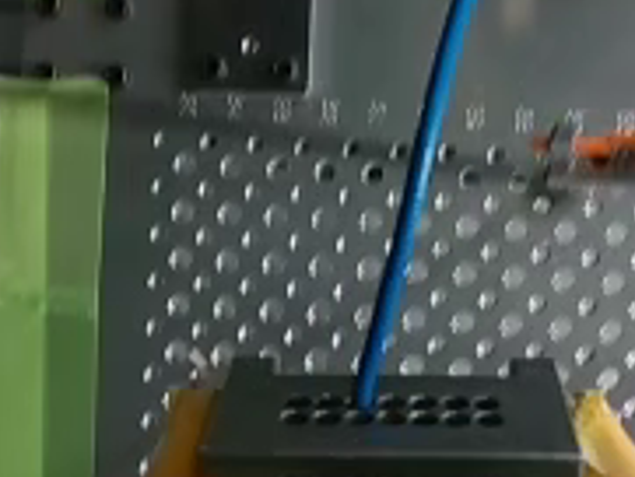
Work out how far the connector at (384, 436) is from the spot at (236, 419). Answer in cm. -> Best guess: 1.8 centimetres.
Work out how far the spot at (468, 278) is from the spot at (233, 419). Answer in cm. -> Best guess: 31.7 centimetres.
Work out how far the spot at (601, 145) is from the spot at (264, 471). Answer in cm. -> Best guess: 17.9 centimetres.
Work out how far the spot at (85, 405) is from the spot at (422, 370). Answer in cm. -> Best guess: 14.5 centimetres.
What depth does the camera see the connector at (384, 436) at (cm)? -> About 11.5 centimetres from the camera.
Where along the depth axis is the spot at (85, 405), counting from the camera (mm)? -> I'd say 454 millimetres.
